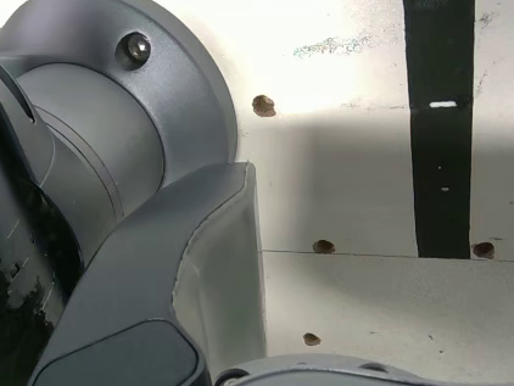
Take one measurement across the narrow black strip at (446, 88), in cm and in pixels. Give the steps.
Real size ~ 2.0 cm
Endpoints: (408, 88), (473, 88)
Size in the image = 473 - 408 = 65 px
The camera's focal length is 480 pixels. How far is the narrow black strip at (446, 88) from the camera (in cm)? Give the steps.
Distance = focal length * real size / size in the image = 480 * 2.0 / 65 = 14.8 cm
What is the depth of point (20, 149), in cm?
11.7
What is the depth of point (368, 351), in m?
0.25
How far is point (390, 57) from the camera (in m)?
0.15
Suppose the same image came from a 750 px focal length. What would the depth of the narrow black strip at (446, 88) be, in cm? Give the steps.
Distance = focal length * real size / size in the image = 750 * 2.0 / 65 = 23.1 cm
